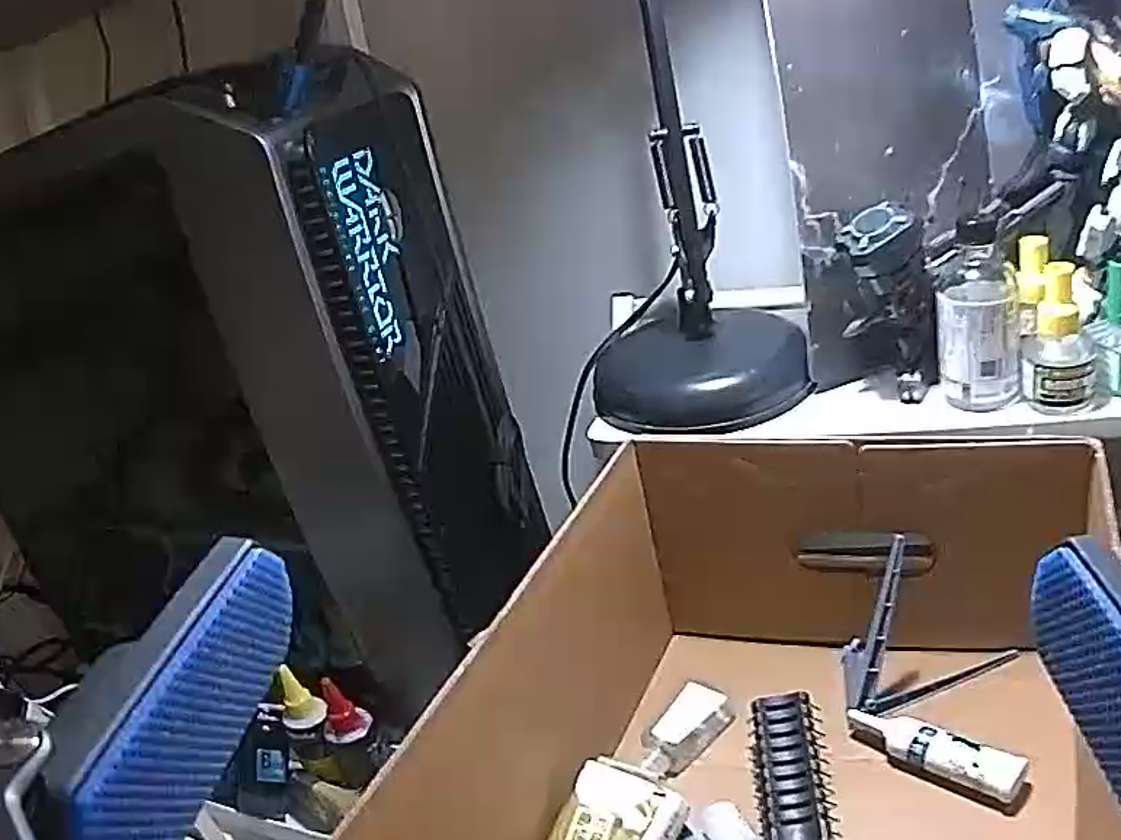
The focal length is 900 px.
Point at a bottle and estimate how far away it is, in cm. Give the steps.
Pixel: (974, 292)
Edge pixels: (968, 218), (982, 410)
Size in pixels = sqrt((982 - 968)**2 + (410 - 218)**2) = 193 px
Actual size ~ 11.2 cm
Depth = focal length * actual size / size in pixels = 900 * 11.2 / 193 = 52.2 cm
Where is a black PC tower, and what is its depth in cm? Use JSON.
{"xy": [199, 311], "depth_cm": 49.8}
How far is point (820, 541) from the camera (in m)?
0.502
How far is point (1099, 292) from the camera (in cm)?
50.6
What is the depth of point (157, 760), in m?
0.071
